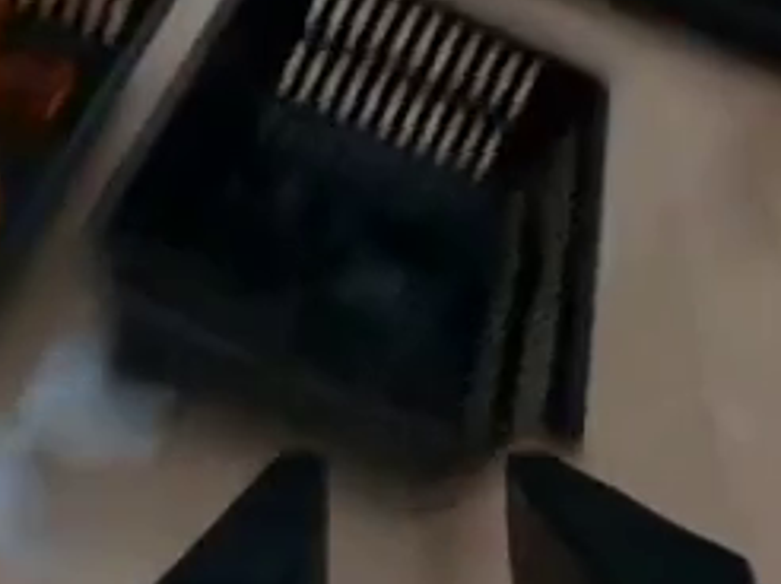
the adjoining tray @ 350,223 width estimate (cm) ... 10.9
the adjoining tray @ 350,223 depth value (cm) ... 30.6
